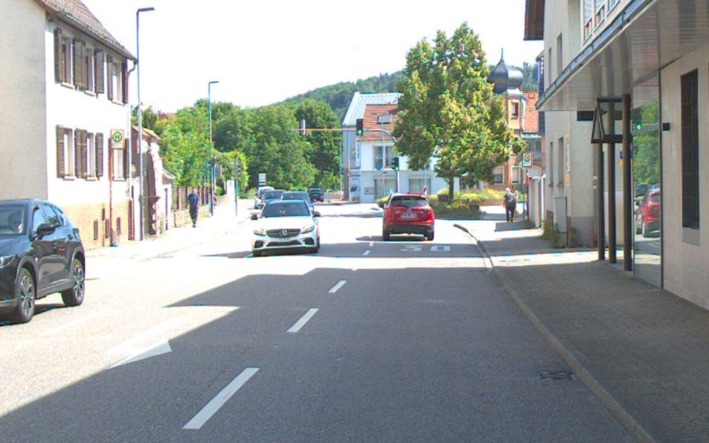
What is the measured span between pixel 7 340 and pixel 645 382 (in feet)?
26.6

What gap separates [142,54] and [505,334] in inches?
1315

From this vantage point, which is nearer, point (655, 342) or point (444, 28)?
point (655, 342)

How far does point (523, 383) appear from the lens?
33.3 feet

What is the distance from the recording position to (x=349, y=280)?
23.0 m

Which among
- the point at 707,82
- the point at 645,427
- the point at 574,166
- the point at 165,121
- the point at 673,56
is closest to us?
the point at 645,427

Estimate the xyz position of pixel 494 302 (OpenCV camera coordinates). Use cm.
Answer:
(219, 120, 1854)

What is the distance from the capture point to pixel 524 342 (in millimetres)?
13013

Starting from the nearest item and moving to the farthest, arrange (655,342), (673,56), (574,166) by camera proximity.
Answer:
(655,342) < (673,56) < (574,166)

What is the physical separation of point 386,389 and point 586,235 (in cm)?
2406

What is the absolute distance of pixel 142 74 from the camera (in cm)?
4490

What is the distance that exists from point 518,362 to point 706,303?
449 cm

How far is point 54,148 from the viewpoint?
34.0m

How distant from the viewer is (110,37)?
145 feet

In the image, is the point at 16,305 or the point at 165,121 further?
the point at 165,121

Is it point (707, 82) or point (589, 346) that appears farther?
point (707, 82)

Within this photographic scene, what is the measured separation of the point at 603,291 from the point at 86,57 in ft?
77.4

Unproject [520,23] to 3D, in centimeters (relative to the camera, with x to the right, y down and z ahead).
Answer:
(586, -668, 4173)

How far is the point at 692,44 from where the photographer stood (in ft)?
47.9

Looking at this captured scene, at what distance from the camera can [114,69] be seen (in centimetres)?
4351

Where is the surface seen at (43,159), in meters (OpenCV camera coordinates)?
(-8.55, -1.65, 33.49)

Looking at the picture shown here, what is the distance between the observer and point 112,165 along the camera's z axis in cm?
4024

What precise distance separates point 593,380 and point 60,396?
435cm
